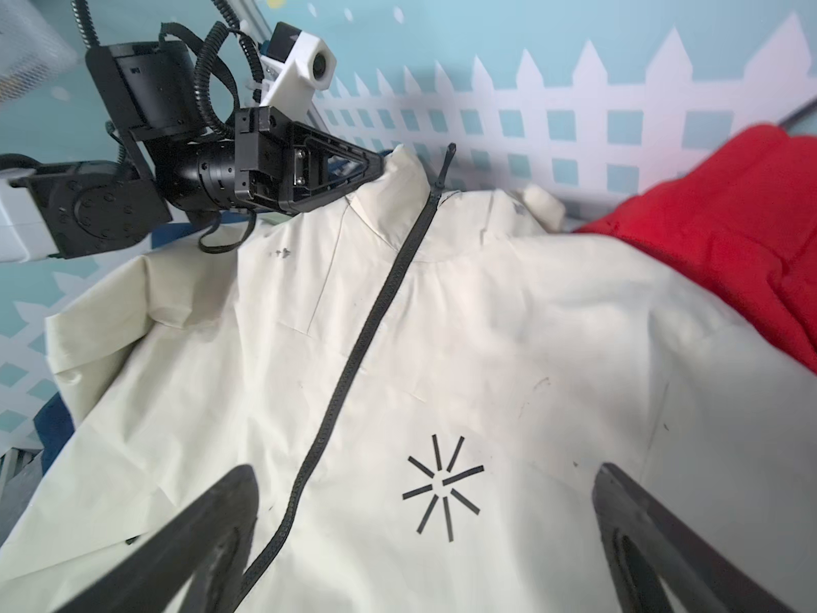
<question>In the gripper frame, how far must I translate up or down so I'm aligned with the red garment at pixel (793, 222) (centimetres)?</question>
<answer>Moving 3 centimetres up aligns it.</answer>
<question>Compute the distance along the gripper's forward axis from the finger tips to the red garment. I need it in centimetres.</question>
<answer>Still 14 centimetres.</answer>
<question>Which way should I jog the tool to line it up with the red garment, left or right?</question>
<answer>I'd say right.</answer>
